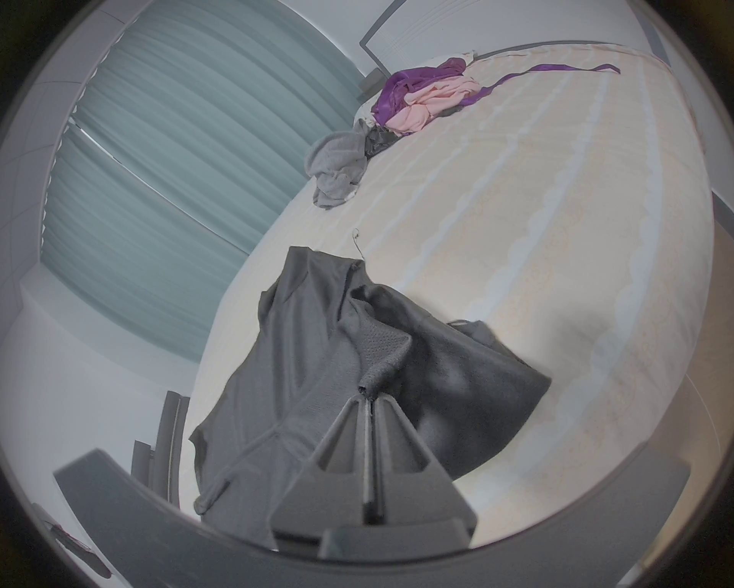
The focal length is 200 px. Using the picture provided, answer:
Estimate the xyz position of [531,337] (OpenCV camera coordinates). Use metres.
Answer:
(0.092, 0.024, 0.089)

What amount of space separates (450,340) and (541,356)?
0.05 meters

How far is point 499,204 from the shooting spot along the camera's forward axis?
0.466ft

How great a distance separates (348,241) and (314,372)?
0.19 meters

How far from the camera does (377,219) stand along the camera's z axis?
0.868 ft

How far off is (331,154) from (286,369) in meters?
0.44

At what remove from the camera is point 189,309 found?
5.094ft

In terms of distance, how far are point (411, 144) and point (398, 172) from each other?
102mm

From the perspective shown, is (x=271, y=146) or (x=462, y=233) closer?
(x=462, y=233)

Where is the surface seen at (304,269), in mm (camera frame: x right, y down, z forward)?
(-105, -41, 325)

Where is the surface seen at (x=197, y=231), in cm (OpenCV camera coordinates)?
(-136.9, -50.2, 126.0)

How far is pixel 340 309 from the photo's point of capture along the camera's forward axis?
0.21m

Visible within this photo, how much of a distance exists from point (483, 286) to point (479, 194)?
0.334 ft

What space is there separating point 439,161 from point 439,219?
0.12 m

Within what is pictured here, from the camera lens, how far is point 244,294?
26.18 inches

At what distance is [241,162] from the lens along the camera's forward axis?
3.739ft

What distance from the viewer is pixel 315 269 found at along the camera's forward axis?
284mm

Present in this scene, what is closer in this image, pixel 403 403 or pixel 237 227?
pixel 403 403

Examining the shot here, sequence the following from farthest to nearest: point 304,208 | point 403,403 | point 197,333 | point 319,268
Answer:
point 197,333 > point 304,208 > point 319,268 > point 403,403

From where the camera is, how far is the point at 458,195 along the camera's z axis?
0.592 feet

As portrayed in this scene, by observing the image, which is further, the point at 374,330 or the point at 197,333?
the point at 197,333

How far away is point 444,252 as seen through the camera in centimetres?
16.2

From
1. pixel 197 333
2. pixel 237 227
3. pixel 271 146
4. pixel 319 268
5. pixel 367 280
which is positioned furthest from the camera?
pixel 197 333
